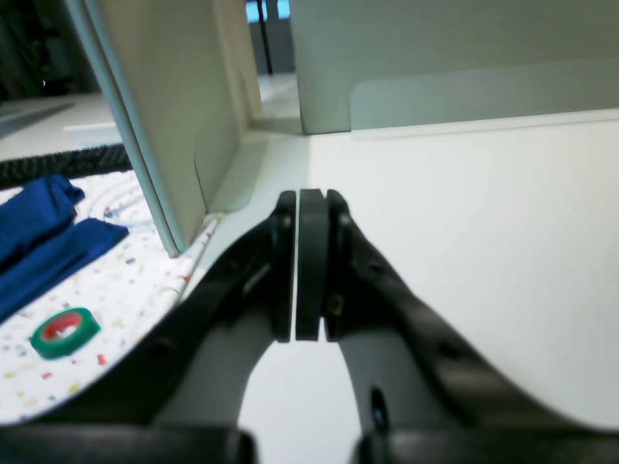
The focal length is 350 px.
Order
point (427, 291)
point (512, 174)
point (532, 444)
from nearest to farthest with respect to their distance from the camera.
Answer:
1. point (532, 444)
2. point (427, 291)
3. point (512, 174)

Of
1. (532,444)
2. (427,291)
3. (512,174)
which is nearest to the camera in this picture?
(532,444)

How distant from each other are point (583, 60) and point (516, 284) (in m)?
0.487

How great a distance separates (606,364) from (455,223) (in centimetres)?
20.3

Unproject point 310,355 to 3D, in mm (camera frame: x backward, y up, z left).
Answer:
(-297, -105, -1)

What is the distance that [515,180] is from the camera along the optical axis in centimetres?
47.2

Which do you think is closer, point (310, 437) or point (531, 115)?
point (310, 437)

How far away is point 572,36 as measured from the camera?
1.829ft

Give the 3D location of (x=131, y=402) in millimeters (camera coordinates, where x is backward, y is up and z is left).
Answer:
(-51, -25, 26)

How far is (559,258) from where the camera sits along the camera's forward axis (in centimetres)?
34.3

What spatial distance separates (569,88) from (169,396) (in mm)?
767

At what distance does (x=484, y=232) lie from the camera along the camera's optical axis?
0.394 m

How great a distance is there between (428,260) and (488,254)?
0.062m

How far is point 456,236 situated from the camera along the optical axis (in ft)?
1.309

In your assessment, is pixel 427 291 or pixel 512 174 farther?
pixel 512 174

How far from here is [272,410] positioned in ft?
0.865

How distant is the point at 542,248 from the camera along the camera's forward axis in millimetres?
359

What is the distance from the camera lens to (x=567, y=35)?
0.557 m

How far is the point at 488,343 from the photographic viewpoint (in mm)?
280

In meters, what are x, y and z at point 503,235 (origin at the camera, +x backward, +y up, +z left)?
(-0.386, -0.004, -0.216)

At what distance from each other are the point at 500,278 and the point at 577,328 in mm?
74

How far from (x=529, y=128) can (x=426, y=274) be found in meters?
0.416
